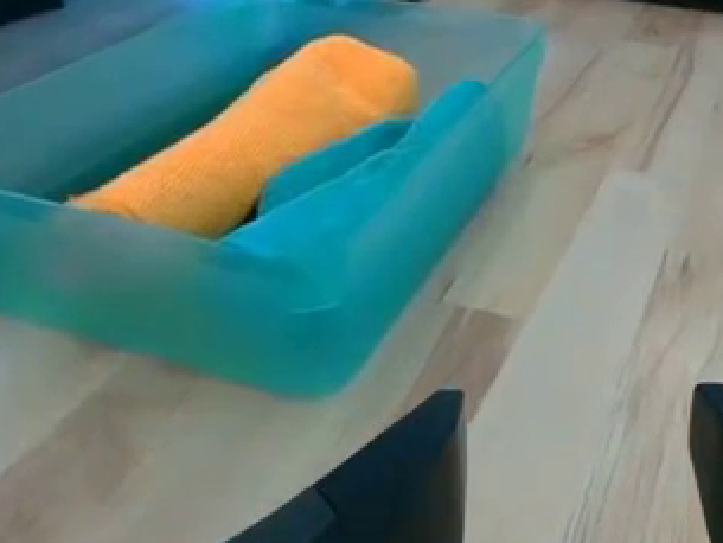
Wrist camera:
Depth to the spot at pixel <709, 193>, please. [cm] 35.9 cm
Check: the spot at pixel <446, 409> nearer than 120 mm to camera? Yes
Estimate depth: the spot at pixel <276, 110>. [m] 0.361 m
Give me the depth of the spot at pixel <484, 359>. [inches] 10.7 in
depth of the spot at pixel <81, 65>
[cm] 36.7 cm
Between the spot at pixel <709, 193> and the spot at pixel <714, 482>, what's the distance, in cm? 30.7 cm
